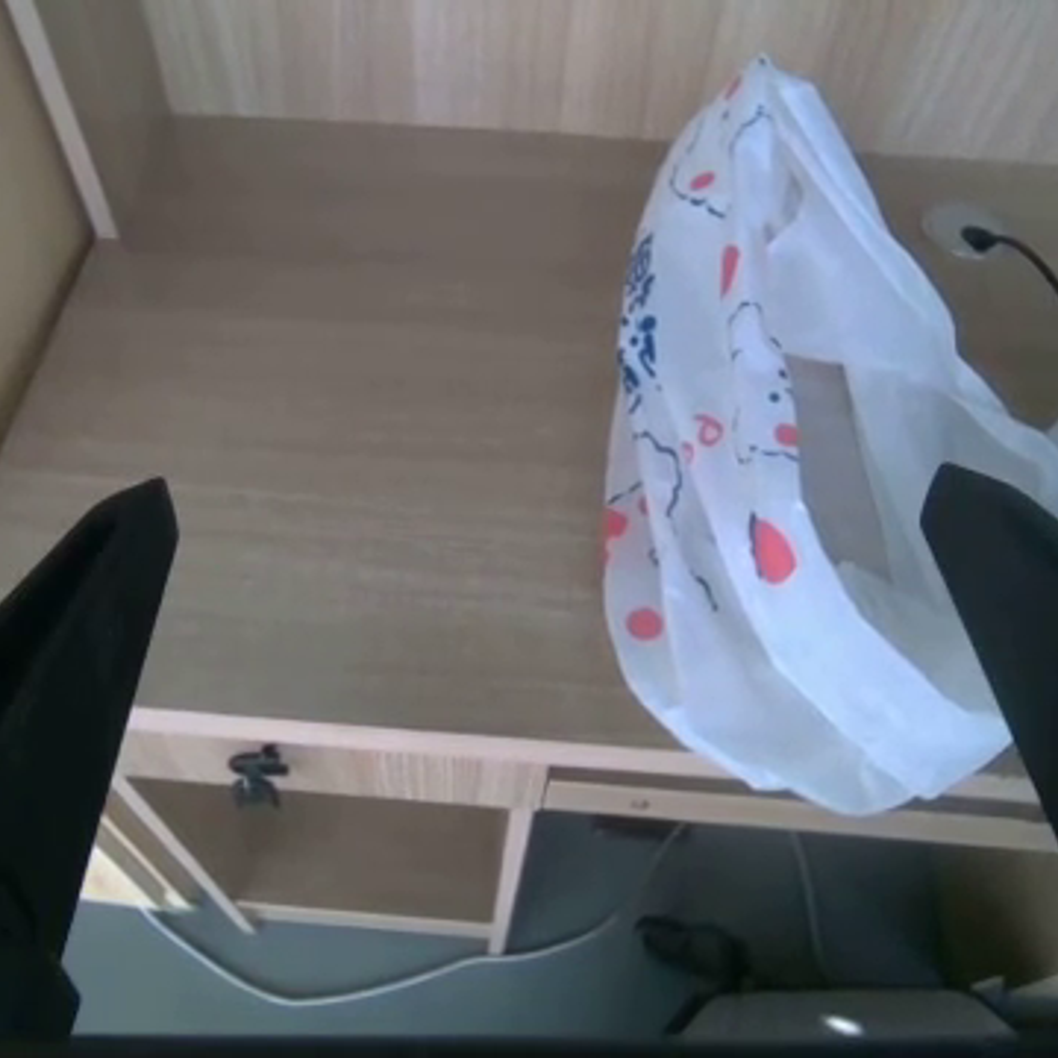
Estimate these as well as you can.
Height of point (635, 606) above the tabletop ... 40 mm.
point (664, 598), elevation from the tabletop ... 52 mm.
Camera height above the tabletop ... 409 mm.
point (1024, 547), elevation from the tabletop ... 322 mm.
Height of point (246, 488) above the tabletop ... 0 mm.
